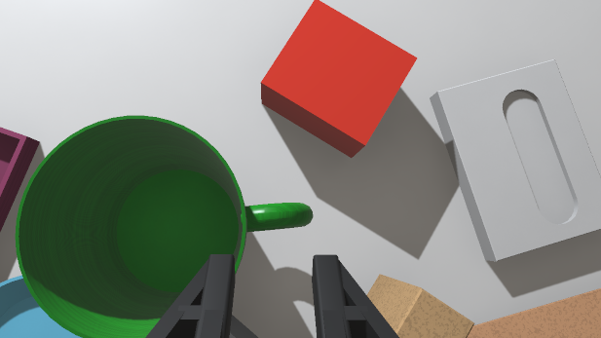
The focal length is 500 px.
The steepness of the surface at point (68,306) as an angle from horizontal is 88 degrees.
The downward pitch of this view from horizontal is 81 degrees.
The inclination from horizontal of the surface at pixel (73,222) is 86 degrees.
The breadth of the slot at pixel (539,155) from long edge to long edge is 23 mm.
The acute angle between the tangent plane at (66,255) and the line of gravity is 3 degrees.
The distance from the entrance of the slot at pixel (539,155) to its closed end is 4 mm.
